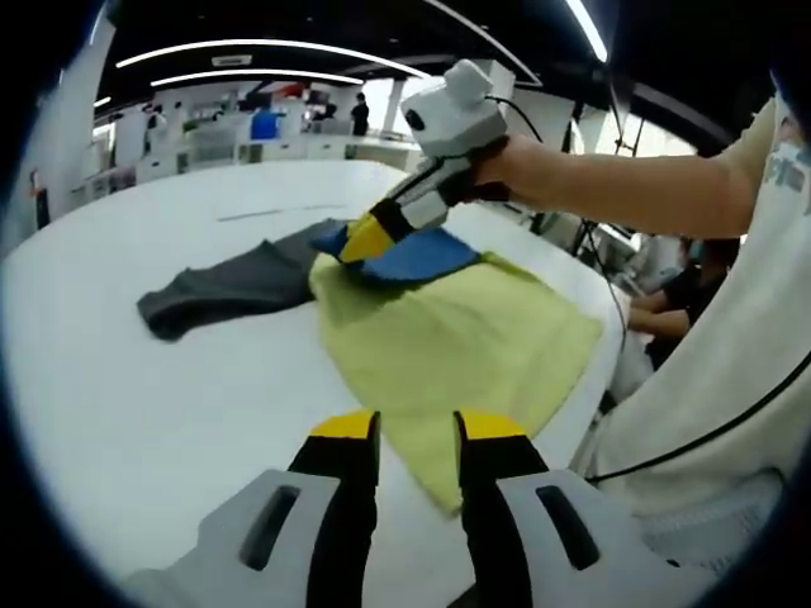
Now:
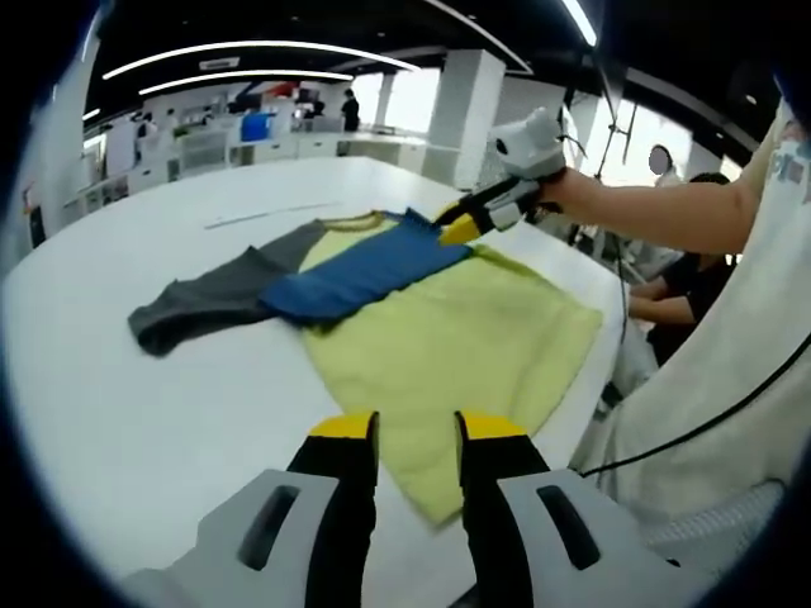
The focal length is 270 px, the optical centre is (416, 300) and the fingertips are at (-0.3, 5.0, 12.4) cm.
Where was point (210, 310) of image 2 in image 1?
[223, 299]
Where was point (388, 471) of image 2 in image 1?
[401, 460]
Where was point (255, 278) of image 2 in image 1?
[269, 270]
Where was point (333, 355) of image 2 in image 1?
[346, 349]
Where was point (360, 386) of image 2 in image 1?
[371, 381]
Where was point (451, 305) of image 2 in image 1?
[457, 308]
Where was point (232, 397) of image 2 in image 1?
[244, 384]
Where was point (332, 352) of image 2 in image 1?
[345, 346]
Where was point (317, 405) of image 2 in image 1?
[329, 396]
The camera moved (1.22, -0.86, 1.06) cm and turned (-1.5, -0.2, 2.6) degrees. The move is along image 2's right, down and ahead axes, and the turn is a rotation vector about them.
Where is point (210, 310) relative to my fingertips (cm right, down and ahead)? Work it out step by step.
Same point in image 1: (223, 299)
Lens distortion: too large to triangulate
Depth by eye ≈ 21.1 cm
Right of the camera ≈ -20.5 cm
Down from the camera ≈ 1.1 cm
From the fingertips = (right, down, depth) - fingertips = (-20.5, 1.1, 21.1) - (-0.3, 5.0, 12.4) = (-20.2, -3.9, 8.7) cm
If I closed now, would that point be between the fingertips? no
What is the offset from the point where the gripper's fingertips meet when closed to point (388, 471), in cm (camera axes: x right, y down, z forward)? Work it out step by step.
Same point in image 1: (401, 460)
Lens distortion: too large to triangulate
Depth by eye ≈ 15.3 cm
Right of the camera ≈ -1.9 cm
Down from the camera ≈ 11.5 cm
From the fingertips = (right, down, depth) - fingertips = (-1.9, 11.5, 15.3) - (-0.3, 5.0, 12.4) = (-1.6, 6.5, 2.9) cm
If I closed now, would that point be between the fingertips? no
